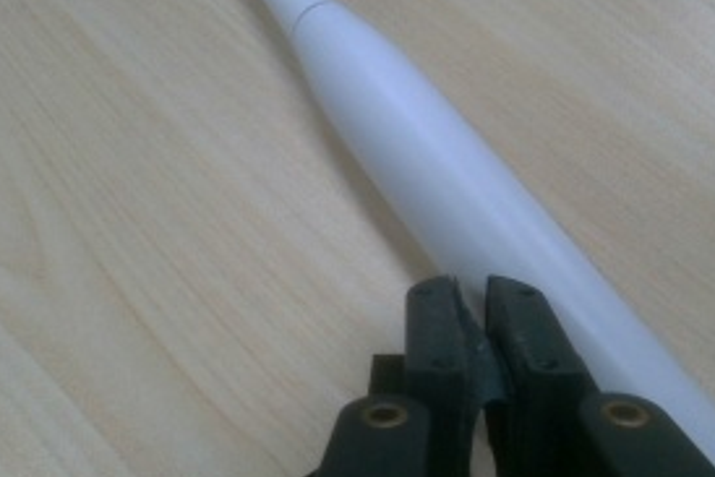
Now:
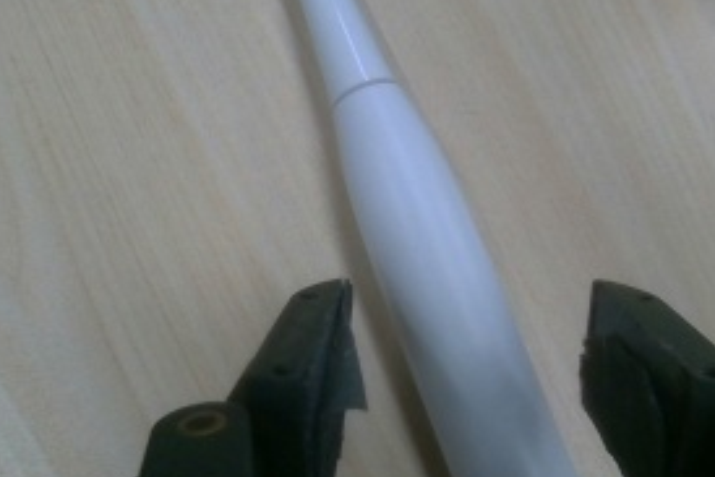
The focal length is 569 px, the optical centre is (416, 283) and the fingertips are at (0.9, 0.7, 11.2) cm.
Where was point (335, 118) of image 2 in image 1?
[293, 46]
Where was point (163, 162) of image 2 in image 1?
[150, 152]
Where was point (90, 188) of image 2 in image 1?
[92, 188]
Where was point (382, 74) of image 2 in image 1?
out of view
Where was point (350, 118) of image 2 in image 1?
[306, 40]
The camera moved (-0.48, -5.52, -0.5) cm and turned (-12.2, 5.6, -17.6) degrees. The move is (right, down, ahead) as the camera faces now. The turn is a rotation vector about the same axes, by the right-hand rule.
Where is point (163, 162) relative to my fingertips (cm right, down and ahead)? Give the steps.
Match in image 1: (150, 152)
Lens distortion: small
Without the rotation = (150, 152) rotated by (12.2, -5.6, 17.6) degrees = (131, -92)
Parallax in y = -92 - 162 = -254 px
Pixels from centre = -92 - 283 = -375 px
Depth = (focal length * move down - pixels from centre * move ahead) / parallax = (569 * (-5.52) - (-375) * (-0.5)) / (-254) = (-3140.88 - 187.5) / (-254) = -3328.38 / (-254) = 13.1 cm
Right of the camera = (x - centre x) * depth / focal length = (163 - 416) * 13.1 / 569 = -5.8 cm
Down from the camera = (y - centre y) * depth / focal length = (162 - 283) * 13.1 / 569 = -2.8 cm
Offset = (right, down, depth) - fingertips = (-5.8, -2.8, 13.1) - (0.9, 0.7, 11.2) = (-6.7, -3.5, 1.9) cm
Is that point where the fingertips would close? no
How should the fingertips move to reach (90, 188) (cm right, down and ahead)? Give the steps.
Match in image 1: (92, 188)
Lens distortion: small
Without the rotation = (92, 188) rotated by (12.2, -5.6, 17.6) degrees = (54, -73)
Parallax in y = -73 - 188 = -261 px
Pixels from centre = -73 - 283 = -356 px
Depth = (focal length * move down - pixels from centre * move ahead) / parallax = (569 * (-5.52) - (-356) * (-0.5)) / (-261) = (-3140.88 - 178) / (-261) = -3318.88 / (-261) = 12.7 cm
Right of the camera = (x - centre x) * depth / focal length = (90 - 416) * 12.7 / 569 = -7.3 cm
Down from the camera = (y - centre y) * depth / focal length = (188 - 283) * 12.7 / 569 = -2.1 cm
Offset = (right, down, depth) - fingertips = (-7.3, -2.1, 12.7) - (0.9, 0.7, 11.2) = (-8.2, -2.8, 1.5) cm
Is that point where the fingertips would close? no
